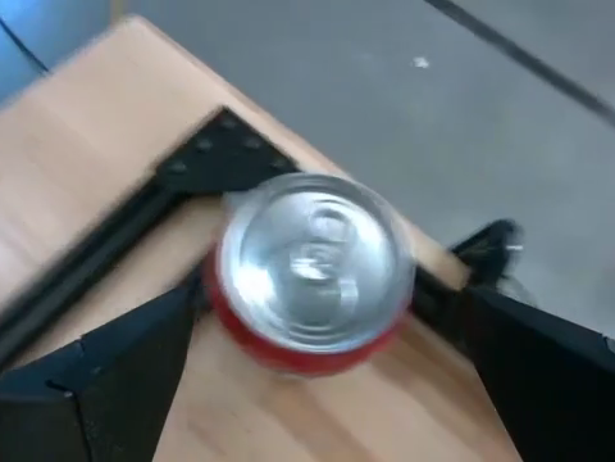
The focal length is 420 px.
Measured point to point, the spot at pixel (438, 217) and the black frame rail near (99, 271) are 1.143 m apart.
The black frame rail near (99, 271) is at a depth of 0.213 m.
From the lens, the spot at pixel (438, 217) is about 1.241 m away.
The range from the camera to the spot at pixel (247, 408) is 0.216 m.
From the lens, the spot at pixel (605, 53) is about 1.532 m away.
In this image, the depth of the spot at pixel (276, 222) is roughly 0.120 m.
The depth of the spot at pixel (386, 317) is 0.116 m.
